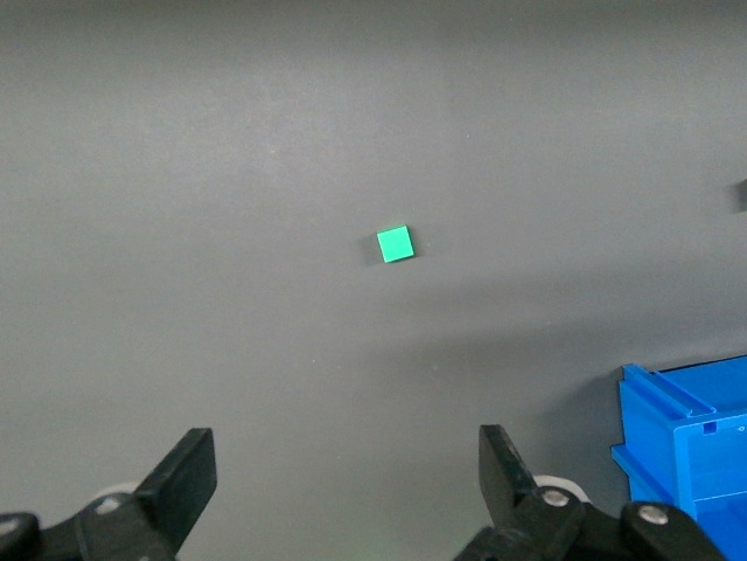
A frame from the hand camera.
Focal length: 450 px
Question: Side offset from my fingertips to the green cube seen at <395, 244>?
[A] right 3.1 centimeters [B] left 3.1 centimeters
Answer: [A] right 3.1 centimeters

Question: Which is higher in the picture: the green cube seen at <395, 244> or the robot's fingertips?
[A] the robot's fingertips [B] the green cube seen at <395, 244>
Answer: [B] the green cube seen at <395, 244>

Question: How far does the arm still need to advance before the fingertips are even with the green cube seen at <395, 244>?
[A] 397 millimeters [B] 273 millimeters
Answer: [A] 397 millimeters

